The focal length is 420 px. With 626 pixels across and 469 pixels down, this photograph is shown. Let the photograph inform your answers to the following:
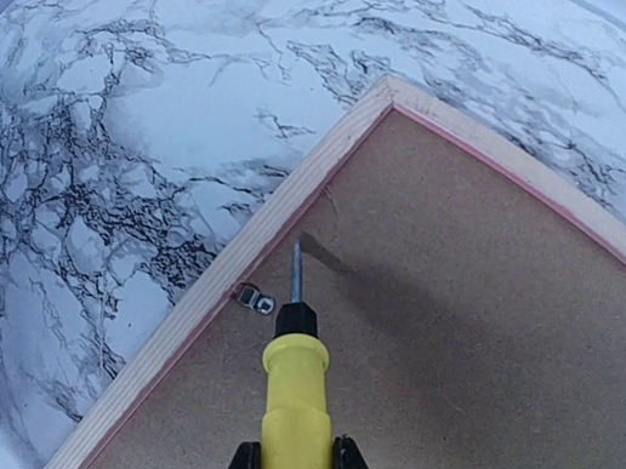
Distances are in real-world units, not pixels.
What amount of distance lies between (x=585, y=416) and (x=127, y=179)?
0.839ft

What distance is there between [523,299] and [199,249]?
0.491ft

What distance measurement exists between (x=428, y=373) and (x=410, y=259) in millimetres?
47

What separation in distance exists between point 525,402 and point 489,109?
0.485ft

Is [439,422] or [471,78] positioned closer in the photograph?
[439,422]

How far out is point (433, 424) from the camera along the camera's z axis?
0.144m

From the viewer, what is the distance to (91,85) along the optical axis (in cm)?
26.1

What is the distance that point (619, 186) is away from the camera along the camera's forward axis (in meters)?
0.180

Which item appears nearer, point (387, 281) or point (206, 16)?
point (387, 281)

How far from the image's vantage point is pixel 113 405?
0.167 meters

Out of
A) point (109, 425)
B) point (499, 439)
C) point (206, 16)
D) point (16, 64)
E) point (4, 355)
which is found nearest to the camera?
point (499, 439)

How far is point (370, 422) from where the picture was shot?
0.485 ft

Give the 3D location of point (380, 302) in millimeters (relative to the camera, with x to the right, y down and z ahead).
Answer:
(27, 27, 166)

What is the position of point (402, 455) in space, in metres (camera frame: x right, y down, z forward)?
(0.035, 0.083, 0.141)

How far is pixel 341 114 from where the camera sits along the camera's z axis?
0.216 m

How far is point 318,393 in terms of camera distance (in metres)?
0.095

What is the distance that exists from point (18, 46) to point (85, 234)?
265 mm

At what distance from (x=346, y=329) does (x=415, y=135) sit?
98 millimetres

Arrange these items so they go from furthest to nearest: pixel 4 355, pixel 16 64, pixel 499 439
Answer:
pixel 16 64 > pixel 4 355 > pixel 499 439

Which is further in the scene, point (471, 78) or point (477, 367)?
point (471, 78)

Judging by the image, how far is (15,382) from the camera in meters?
0.185

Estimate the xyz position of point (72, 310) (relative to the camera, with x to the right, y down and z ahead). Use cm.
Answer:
(-12.9, 4.0, 19.6)

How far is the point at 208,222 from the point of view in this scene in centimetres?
20.3
